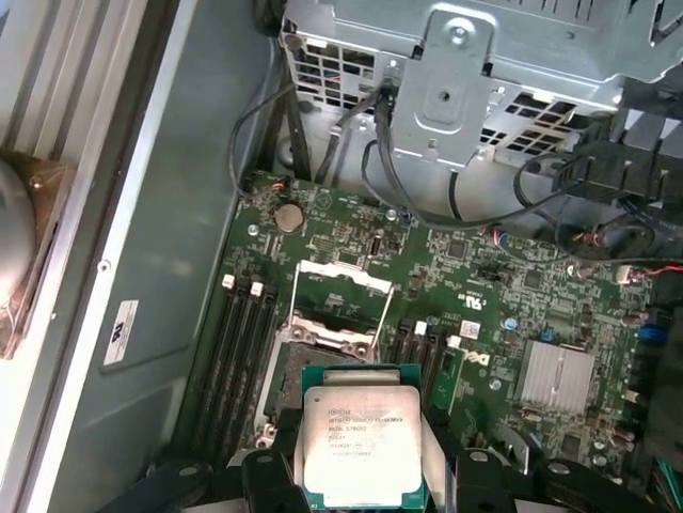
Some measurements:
[request] Quick one: pixel (653, 196) nearer the lens than the cpu cover located at (366, 280)?
[reply] Yes
[request] How much distance lies between pixel (40, 467) and the cpu cover located at (366, 280), point to point? Use cm.
[reply] 20.9
[request] What's the camera's distance to pixel (40, 467)? Use cm.
[reply] 15.3
[request] Given pixel (181, 469) and pixel (266, 81), return the one closer to the camera.
[reply] pixel (181, 469)
